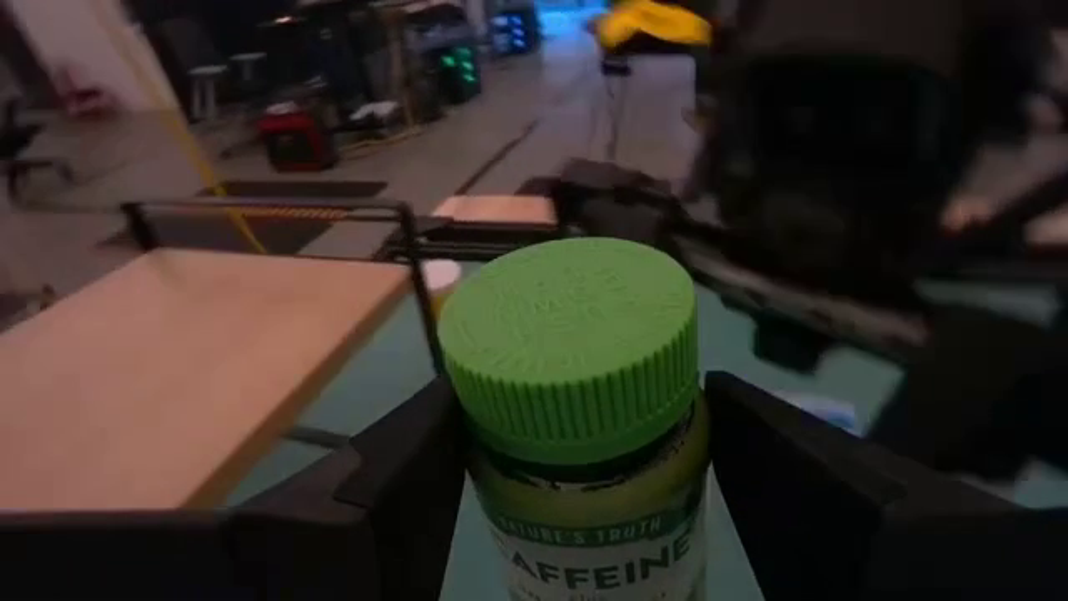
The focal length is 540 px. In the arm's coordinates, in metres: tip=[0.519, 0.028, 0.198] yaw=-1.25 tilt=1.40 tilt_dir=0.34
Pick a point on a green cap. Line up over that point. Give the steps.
Green cap: at (569, 324)
Where the gripper would land: (588, 399)
Offset right in the picture ≈ -0.002 m
Offset up in the picture ≈ -0.017 m (as if seen from straight overhead; perspective puts the point's pixel above the landing spot)
Picture right, in the arm's axes = (cos(yaw), sin(yaw)) = (cos(-1.25), sin(-1.25)) = (0.315, -0.949)
Picture up, in the arm's axes = (-sin(yaw), cos(yaw)) = (0.949, 0.315)
Move = offset right × picture right + offset up × picture up = -0.002 × (0.315, -0.949) + (-0.017) × (0.949, 0.315) = (-0.017, -0.003) m
Target = tip + move = (0.519, 0.028) + (-0.017, -0.003) = (0.502, 0.025) m
Distance to move = √((-0.017)² + (-0.003)²) = 0.017 m
Already lined up (within 0.02 m)? 0.017 < 0.02, so yes
